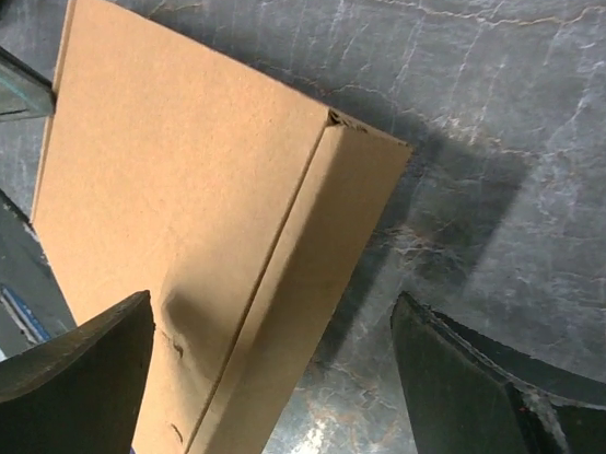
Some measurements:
Relative to the gripper, the cardboard at (x=216, y=185) is on the left.
